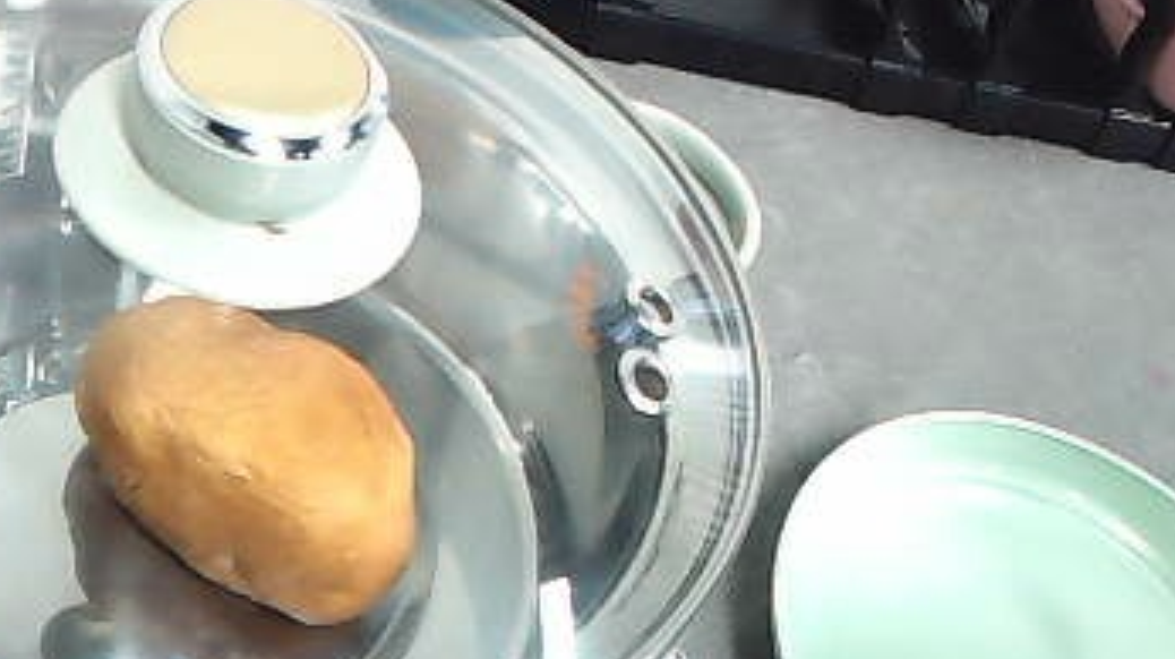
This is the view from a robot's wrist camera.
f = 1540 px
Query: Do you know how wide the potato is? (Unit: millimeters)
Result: around 84 millimeters
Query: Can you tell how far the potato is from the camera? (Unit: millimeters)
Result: around 345 millimeters
